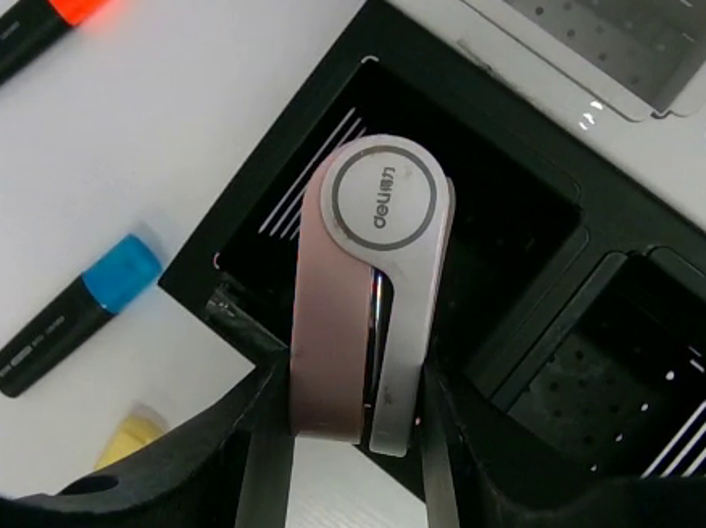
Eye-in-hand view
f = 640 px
[INFO] the organizer at [595, 247]–the spot at [52, 231] distance (cm): 27.8
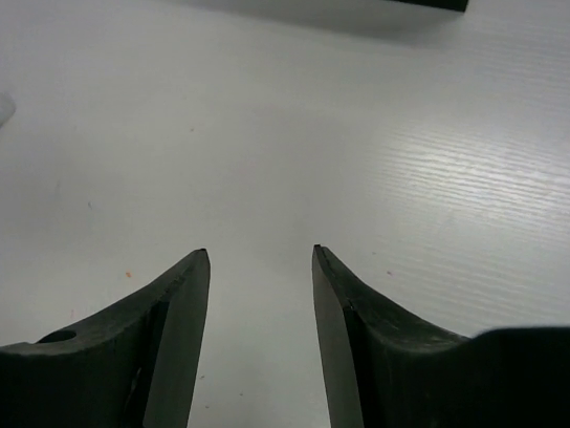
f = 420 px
[INFO] the spot at [145, 354]–the spot at [240, 380] distance (cm): 20.7
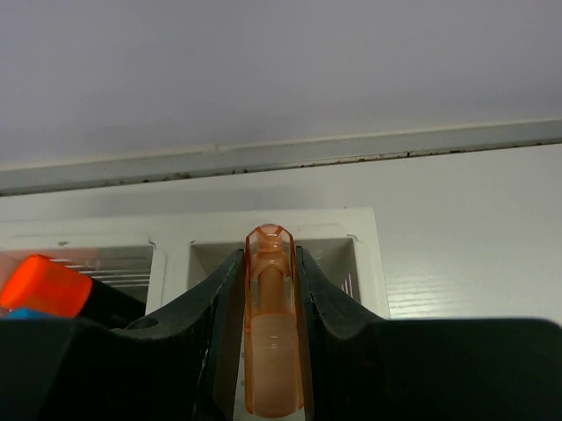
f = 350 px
[INFO] the organizer at [364, 231]–the orange highlighter at [270, 333] distance (cm): 6.1
